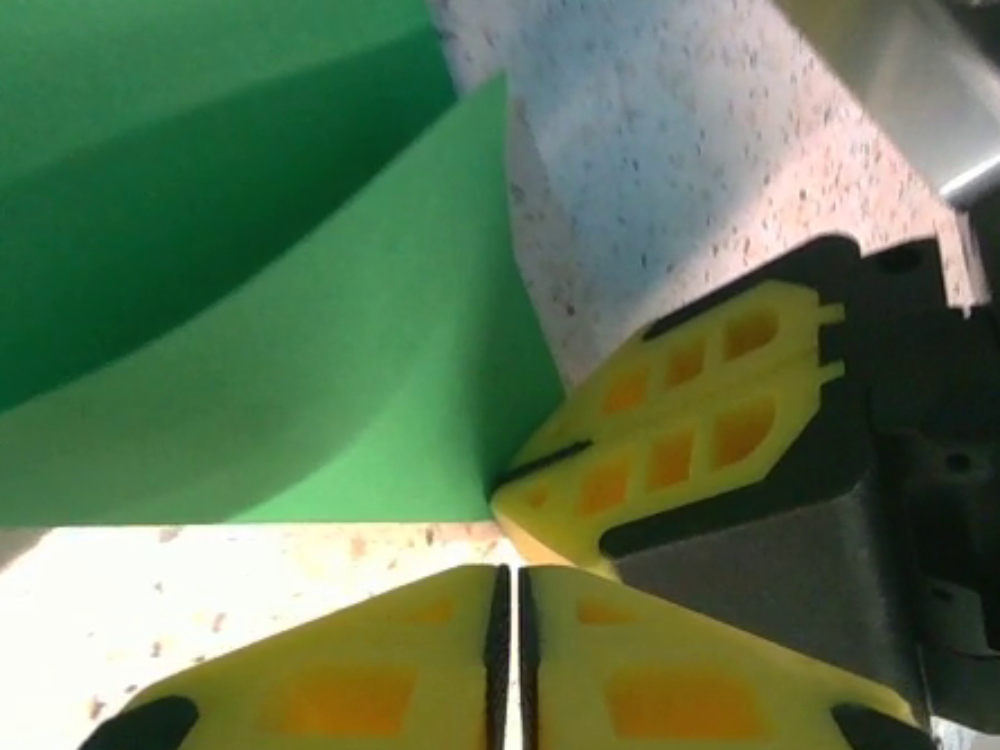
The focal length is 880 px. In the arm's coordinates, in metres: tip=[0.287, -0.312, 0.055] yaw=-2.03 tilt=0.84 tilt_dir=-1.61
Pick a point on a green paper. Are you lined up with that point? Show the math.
Green paper: pixel (370, 379)
Spot straight below the gripper: (303, 498)
Offset right in the picture ≈ 0.011 m
Offset up in the picture ≈ 0.016 m
Picture right, in the arm's axes = (cos(yaw), sin(yaw)) = (cos(-2.03), sin(-2.03)) = (-0.443, -0.896)
Picture up, in the arm's axes = (-sin(yaw), cos(yaw)) = (0.896, -0.443)
Move = offset right * picture right + offset up * picture up = 0.011 * (-0.443, -0.896) + 0.016 * (0.896, -0.443) = (0.009, -0.017) m
Goal = tip + move = (0.287, -0.312) + (0.009, -0.017) = (0.296, -0.329) m
Distance to move = sqrt(0.009^2 + (-0.017)^2) = 0.019 m
Lined up (within 0.02 m)? 0.019 < 0.02, so yes
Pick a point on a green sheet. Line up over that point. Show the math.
Green sheet: pixel (109, 39)
Spot straight below the gripper: (303, 498)
Offset right in the picture ≈ -0.022 m
Offset up in the picture ≈ 0.060 m
Picture right, in the arm's axes = (cos(yaw), sin(yaw)) = (cos(-2.03), sin(-2.03)) = (-0.443, -0.896)
Picture up, in the arm's axes = (-sin(yaw), cos(yaw)) = (0.896, -0.443)
Move = offset right * picture right + offset up * picture up = -0.022 * (-0.443, -0.896) + 0.060 * (0.896, -0.443) = (0.064, -0.007) m
Goal = tip + move = (0.287, -0.312) + (0.064, -0.007) = (0.351, -0.319) m
Distance to move = sqrt(0.064^2 + (-0.007)^2) = 0.064 m
Lined up before moving (within 0.02 m)? 0.064 >= 0.02, so no
